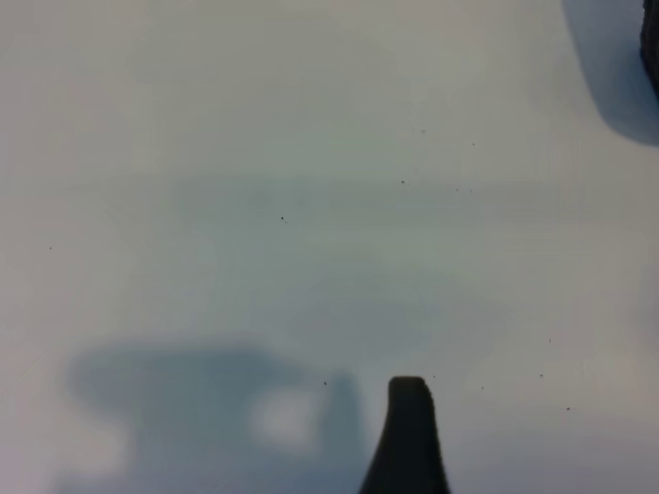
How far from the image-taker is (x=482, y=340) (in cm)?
32.5

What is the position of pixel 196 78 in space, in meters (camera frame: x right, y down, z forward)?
(-0.099, -0.109, 0.378)

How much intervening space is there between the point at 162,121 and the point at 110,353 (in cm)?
15.6

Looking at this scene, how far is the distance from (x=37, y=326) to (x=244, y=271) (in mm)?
125

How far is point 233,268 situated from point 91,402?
0.11 meters

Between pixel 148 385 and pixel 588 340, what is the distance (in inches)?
10.43

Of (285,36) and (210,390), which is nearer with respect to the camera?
(210,390)

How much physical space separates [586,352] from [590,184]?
0.374 ft

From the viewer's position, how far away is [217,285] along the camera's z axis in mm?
330

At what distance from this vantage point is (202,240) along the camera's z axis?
0.34 m

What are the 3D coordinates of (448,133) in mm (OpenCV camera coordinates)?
(78, -70, 372)

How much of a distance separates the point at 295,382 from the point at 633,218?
24.7cm

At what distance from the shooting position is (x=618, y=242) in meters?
0.35

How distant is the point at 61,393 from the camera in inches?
12.08

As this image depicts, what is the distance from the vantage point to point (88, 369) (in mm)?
311

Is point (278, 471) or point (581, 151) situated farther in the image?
point (581, 151)

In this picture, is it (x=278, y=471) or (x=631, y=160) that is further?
(x=631, y=160)

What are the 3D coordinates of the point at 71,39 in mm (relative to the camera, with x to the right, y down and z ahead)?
(-189, -139, 383)

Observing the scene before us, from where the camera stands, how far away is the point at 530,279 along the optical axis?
0.34 metres

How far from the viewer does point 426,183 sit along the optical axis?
0.36m

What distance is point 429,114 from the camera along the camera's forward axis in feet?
1.23
